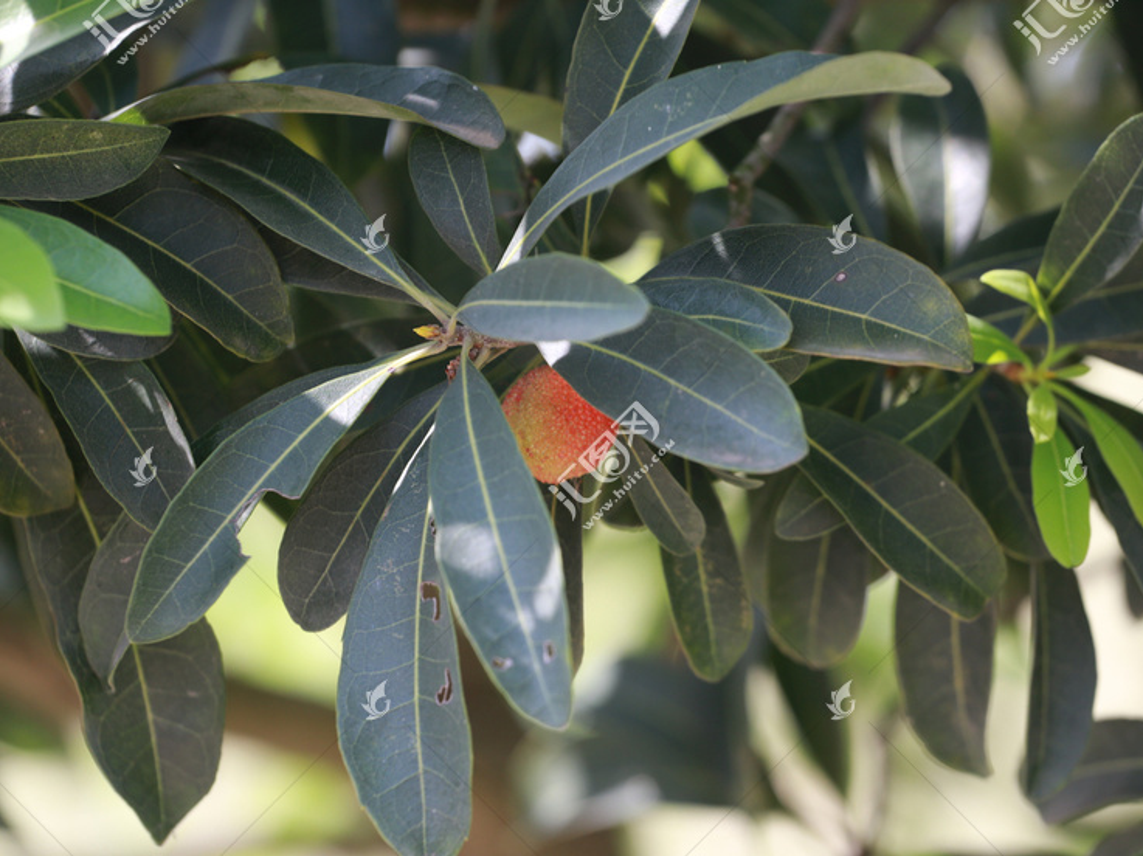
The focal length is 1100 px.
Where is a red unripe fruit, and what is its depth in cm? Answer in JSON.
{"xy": [552, 424], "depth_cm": 20.1}
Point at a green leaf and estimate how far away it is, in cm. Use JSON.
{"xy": [707, 113], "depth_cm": 17.4}
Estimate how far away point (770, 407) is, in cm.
16.9
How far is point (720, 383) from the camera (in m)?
0.175
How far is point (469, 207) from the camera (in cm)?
21.2
